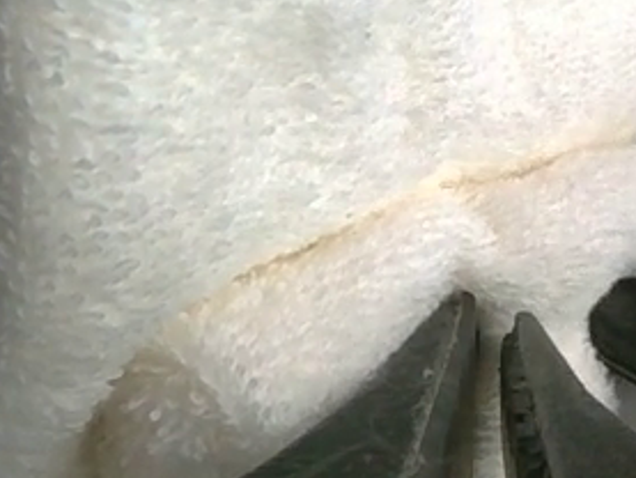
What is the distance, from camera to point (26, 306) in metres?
0.10

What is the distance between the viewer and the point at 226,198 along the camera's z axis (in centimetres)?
11.1

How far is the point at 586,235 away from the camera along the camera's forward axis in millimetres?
157

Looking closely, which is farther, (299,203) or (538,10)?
(538,10)

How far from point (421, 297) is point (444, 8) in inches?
1.52

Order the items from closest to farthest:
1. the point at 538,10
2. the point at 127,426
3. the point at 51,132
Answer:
the point at 51,132
the point at 127,426
the point at 538,10

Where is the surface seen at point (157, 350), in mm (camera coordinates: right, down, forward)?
(-17, 12, 115)

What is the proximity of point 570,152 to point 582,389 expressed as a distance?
67mm

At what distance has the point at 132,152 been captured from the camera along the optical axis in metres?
0.10

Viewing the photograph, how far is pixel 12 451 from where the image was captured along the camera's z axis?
11.5cm

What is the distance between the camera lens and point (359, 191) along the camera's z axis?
0.417ft

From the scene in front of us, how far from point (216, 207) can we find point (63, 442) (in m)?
0.03

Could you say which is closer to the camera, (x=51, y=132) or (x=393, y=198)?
(x=51, y=132)

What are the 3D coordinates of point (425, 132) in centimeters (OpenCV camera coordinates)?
(1.5, -1.4, 13.2)

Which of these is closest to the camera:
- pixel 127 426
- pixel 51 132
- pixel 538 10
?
pixel 51 132

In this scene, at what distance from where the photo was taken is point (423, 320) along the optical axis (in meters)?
0.14

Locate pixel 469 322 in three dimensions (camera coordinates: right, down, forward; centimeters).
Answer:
(2.2, 1.2, 14.0)

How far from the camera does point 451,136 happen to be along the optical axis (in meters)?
0.14

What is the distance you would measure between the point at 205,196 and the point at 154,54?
18mm

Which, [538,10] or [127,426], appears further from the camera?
[538,10]

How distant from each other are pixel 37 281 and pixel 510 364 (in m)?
0.06

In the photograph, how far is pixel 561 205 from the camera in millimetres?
154
